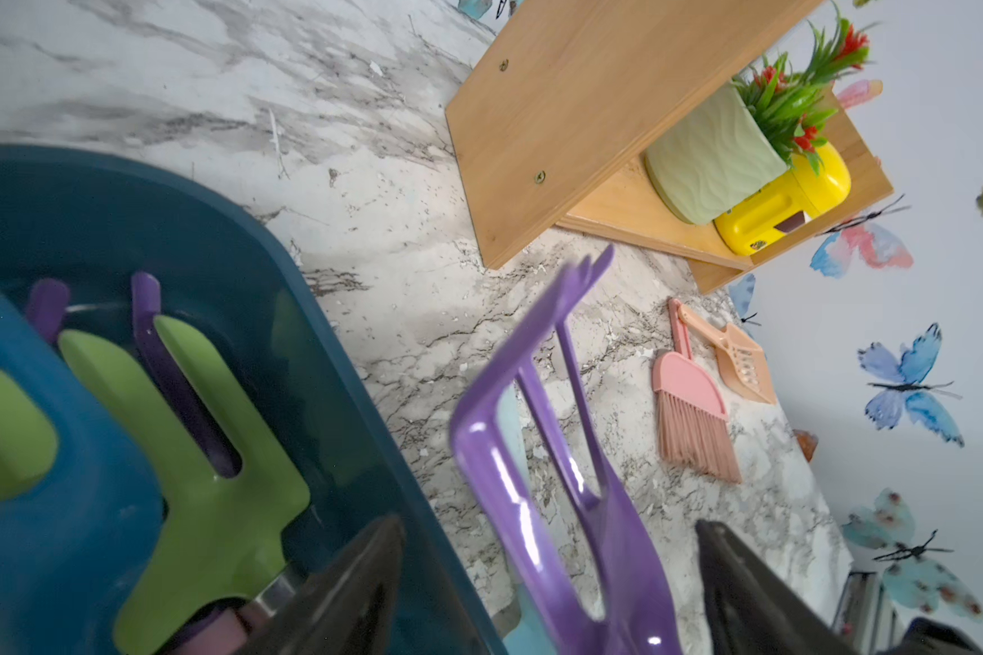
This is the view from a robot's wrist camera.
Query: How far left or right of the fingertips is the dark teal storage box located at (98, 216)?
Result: 14.1cm to the left
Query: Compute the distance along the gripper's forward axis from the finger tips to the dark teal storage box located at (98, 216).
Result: 5.9cm
